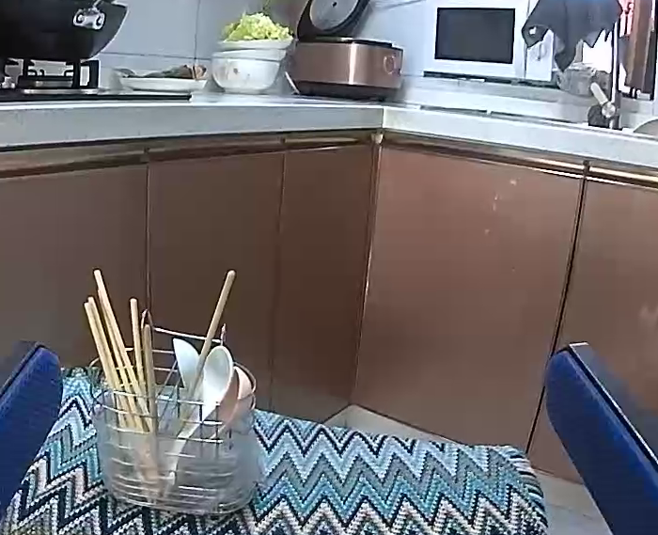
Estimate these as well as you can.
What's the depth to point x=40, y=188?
62.2 cm
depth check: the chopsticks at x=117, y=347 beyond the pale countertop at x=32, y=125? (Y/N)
N
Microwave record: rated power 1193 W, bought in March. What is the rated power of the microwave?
The microwave's rated power is 1193 W.
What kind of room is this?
A kitchen.
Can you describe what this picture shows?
A wire basket of chopsticks and spoons stands on a zigzag-patterned surface between two blue gripper fingers, with brown kitchen cabinets and a counter holding a rice cooker, a microwave and bowls behind it.
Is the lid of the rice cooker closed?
No, the rice cooker's lid is open.
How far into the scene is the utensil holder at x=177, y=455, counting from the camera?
47.1 cm
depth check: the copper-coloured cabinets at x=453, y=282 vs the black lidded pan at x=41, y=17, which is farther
The copper-coloured cabinets
